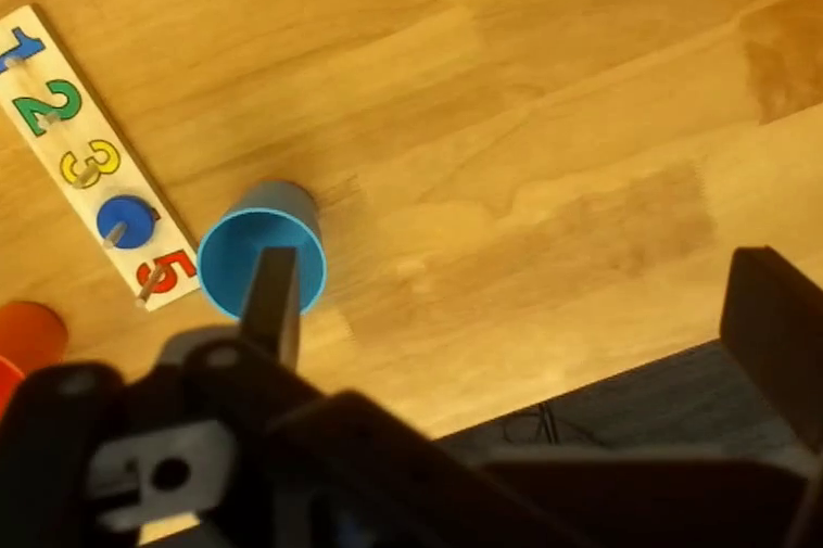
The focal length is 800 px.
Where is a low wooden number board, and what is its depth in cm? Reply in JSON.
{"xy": [54, 111], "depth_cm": 52.1}
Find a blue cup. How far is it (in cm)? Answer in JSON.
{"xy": [278, 200], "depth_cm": 49.9}
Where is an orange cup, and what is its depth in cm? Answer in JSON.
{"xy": [19, 332], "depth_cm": 53.2}
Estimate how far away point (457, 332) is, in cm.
58.7
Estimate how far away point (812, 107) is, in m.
0.531
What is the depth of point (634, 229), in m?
0.560
